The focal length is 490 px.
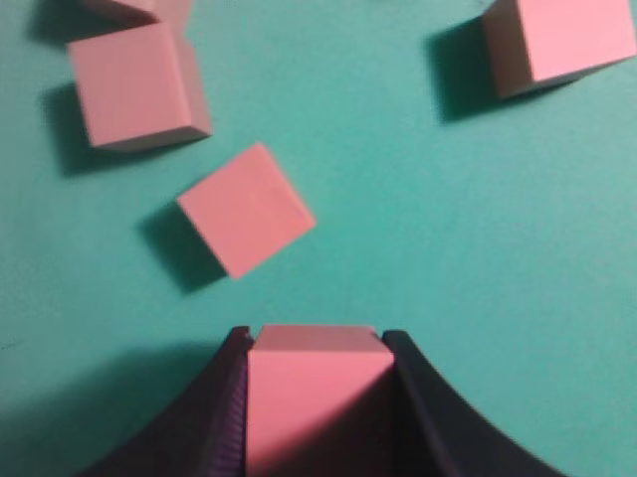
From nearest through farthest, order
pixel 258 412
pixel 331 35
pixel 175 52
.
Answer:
pixel 258 412 → pixel 175 52 → pixel 331 35

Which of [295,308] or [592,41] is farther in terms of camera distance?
[295,308]

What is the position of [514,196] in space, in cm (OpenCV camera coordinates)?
(6.9, -0.9, 17.4)

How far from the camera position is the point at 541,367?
0.178m

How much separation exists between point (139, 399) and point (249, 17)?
141 millimetres

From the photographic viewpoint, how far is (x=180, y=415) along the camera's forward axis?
8.0 centimetres

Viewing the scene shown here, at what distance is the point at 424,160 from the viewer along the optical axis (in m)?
0.173

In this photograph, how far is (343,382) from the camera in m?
0.100

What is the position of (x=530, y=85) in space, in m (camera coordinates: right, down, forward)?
(0.063, -0.041, 0.148)

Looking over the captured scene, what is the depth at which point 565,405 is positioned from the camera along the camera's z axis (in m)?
0.180

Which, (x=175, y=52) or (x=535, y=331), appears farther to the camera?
(x=535, y=331)

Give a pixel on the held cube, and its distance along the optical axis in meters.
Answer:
[314, 393], 0.100 meters

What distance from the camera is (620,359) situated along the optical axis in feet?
0.587

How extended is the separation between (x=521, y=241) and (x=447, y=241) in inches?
1.03

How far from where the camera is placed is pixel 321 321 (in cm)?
17.6

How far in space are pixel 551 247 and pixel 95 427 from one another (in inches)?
6.92

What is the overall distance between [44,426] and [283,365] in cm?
12.7

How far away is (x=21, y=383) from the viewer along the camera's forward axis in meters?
0.175
